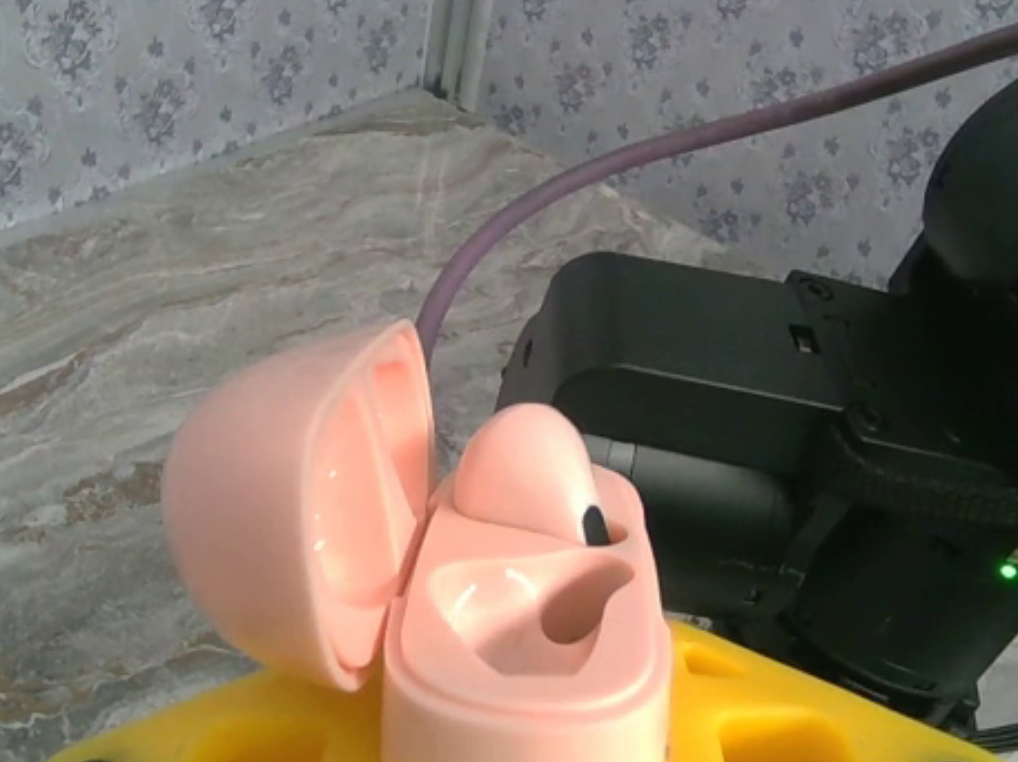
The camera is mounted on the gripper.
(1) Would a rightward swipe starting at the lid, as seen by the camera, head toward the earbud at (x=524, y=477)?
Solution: yes
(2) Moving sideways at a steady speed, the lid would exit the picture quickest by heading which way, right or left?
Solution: left
